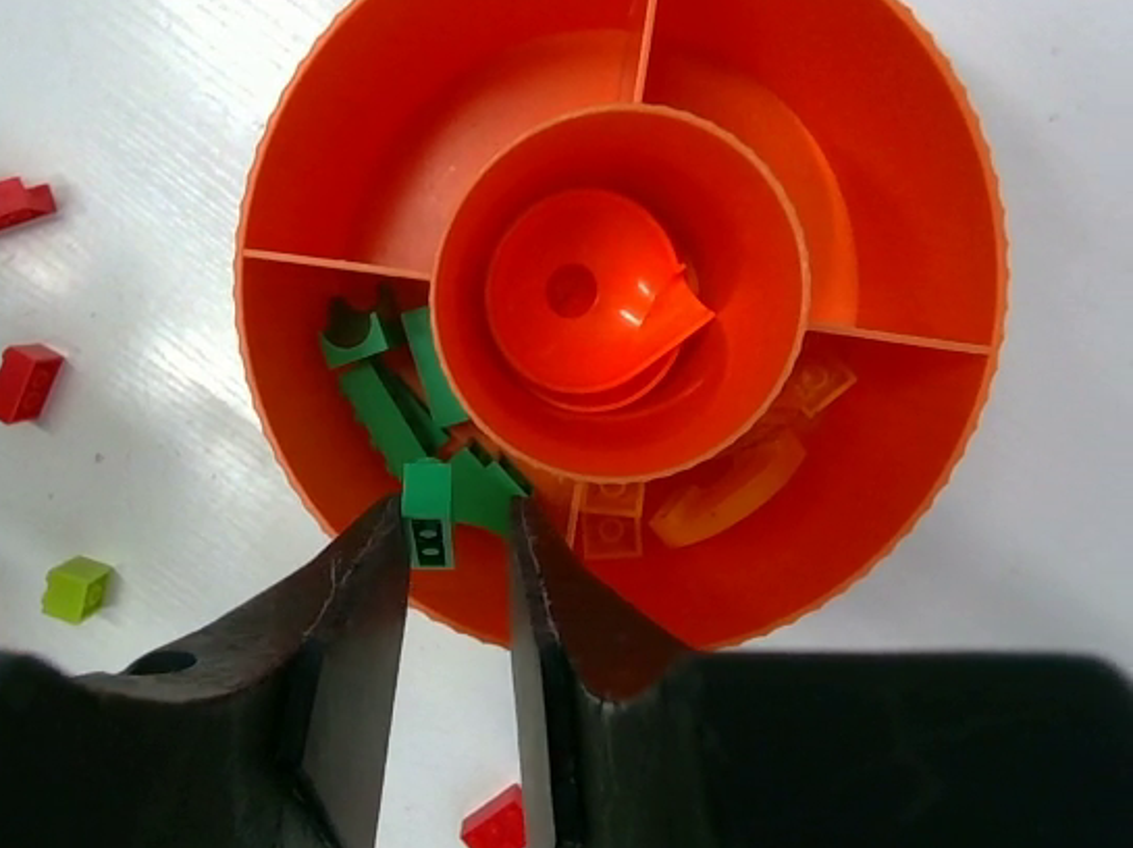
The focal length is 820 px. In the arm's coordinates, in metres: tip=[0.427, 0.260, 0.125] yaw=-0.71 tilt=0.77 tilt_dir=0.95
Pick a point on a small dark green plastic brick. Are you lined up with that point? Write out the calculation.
Small dark green plastic brick: at (441, 412)
Spot straight below the gripper: (488, 458)
Gap right in the image ≈ -0.013 m
Gap up in the image ≈ 0.012 m
Image right, in the arm's axes = (cos(yaw), sin(yaw)) = (cos(-0.71), sin(-0.71)) = (0.758, -0.652)
Image up, in the arm's axes = (-sin(yaw), cos(yaw)) = (0.652, 0.758)
Move = gap right · image right + gap up · image up = -0.013 · (0.758, -0.652) + 0.012 · (0.652, 0.758) = (-0.002, 0.018) m
Goal = tip + move = (0.427, 0.260) + (-0.002, 0.018) = (0.425, 0.278) m
Length of the move = √((-0.002)² + 0.018²) = 0.018 m
Lined up (within 0.02 m)? 0.018 < 0.02, so yes
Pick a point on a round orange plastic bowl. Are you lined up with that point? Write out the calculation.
Round orange plastic bowl: at (705, 86)
Spot straight below the gripper: (488, 458)
Gap right in the image ≈ 0.056 m
Gap up in the image ≈ 0.098 m
Image right, in the arm's axes = (cos(yaw), sin(yaw)) = (cos(-0.71), sin(-0.71)) = (0.758, -0.652)
Image up, in the arm's axes = (-sin(yaw), cos(yaw)) = (0.652, 0.758)
Move = gap right · image right + gap up · image up = 0.056 · (0.758, -0.652) + 0.098 · (0.652, 0.758) = (0.106, 0.038) m
Goal = tip + move = (0.427, 0.260) + (0.106, 0.038) = (0.533, 0.298) m
Length of the move = √(0.106² + 0.038²) = 0.113 m
Lined up (within 0.02 m)? 0.113 ≥ 0.02, so no
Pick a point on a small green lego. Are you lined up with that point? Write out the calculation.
Small green lego: at (77, 585)
Spot straight below the gripper: (488, 458)
Gap right in the image ≈ -0.137 m
Gap up in the image ≈ -0.049 m
Image right, in the arm's axes = (cos(yaw), sin(yaw)) = (cos(-0.71), sin(-0.71)) = (0.758, -0.652)
Image up, in the arm's axes = (-sin(yaw), cos(yaw)) = (0.652, 0.758)
Move = gap right · image right + gap up · image up = -0.137 · (0.758, -0.652) + (-0.049) · (0.652, 0.758) = (-0.136, 0.052) m
Goal = tip + move = (0.427, 0.260) + (-0.136, 0.052) = (0.291, 0.312) m
Length of the move = √((-0.136)² + 0.052²) = 0.146 m
Lined up (within 0.02 m)? 0.146 ≥ 0.02, so no
